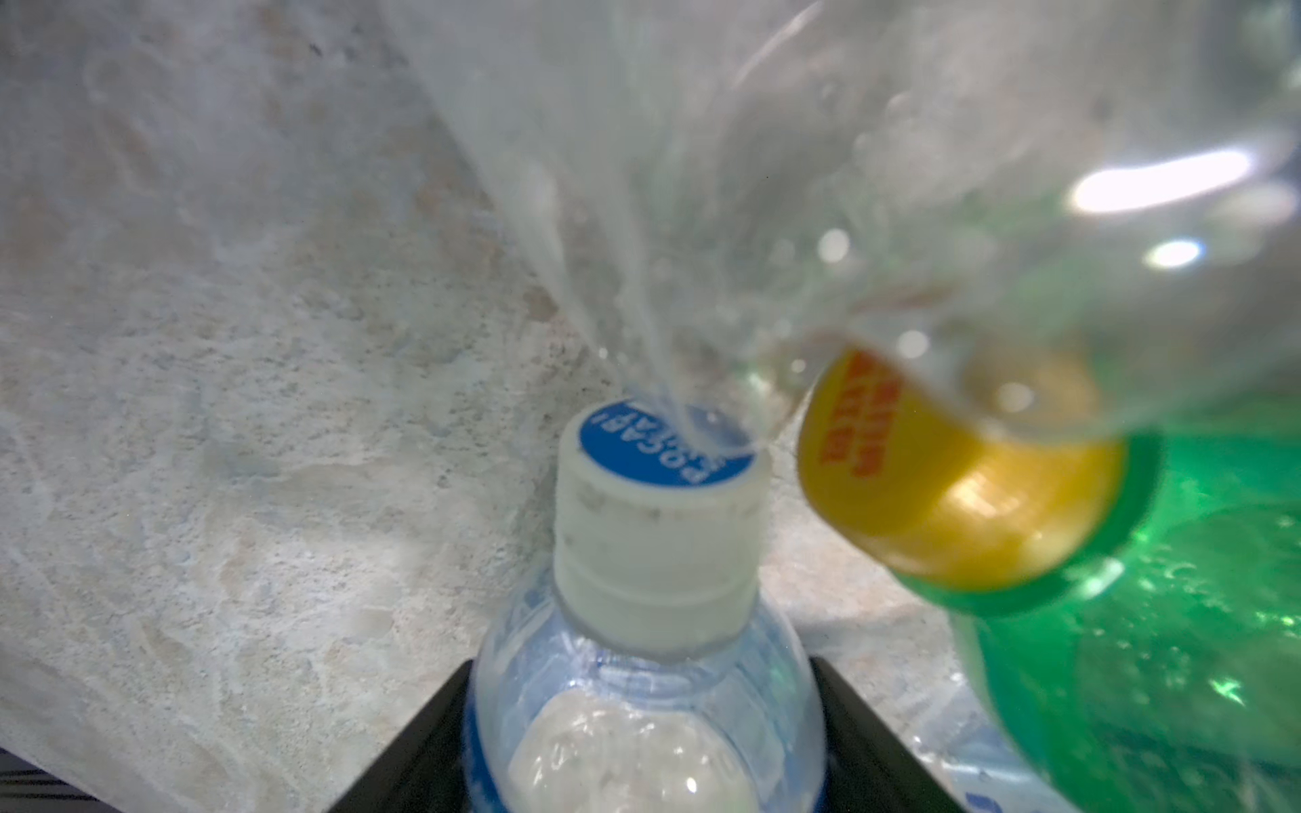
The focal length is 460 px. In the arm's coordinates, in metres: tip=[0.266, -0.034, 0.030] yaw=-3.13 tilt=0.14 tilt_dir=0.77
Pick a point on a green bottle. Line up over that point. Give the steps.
Green bottle: pixel (1172, 582)
Where the gripper would land: (646, 575)
Error right in the image ~ 0.058 m
Error up in the image ~ 0.054 m
Image right, in the arm's axes = (cos(yaw), sin(yaw)) = (cos(-3.13), sin(-3.13)) = (-1.000, -0.012)
Image up, in the arm's axes = (-sin(yaw), cos(yaw)) = (0.012, -1.000)
Move = error right * image right + error up * image up = 0.058 * (-1.000, -0.012) + 0.054 * (0.012, -1.000) = (-0.057, -0.055) m
New position = tip + move = (0.266, -0.034) + (-0.057, -0.055) = (0.209, -0.089) m
Length of the move = sqrt((-0.057)**2 + (-0.055)**2) = 0.079 m
Already lined up (within 0.02 m)? 0.079 >= 0.02, so no
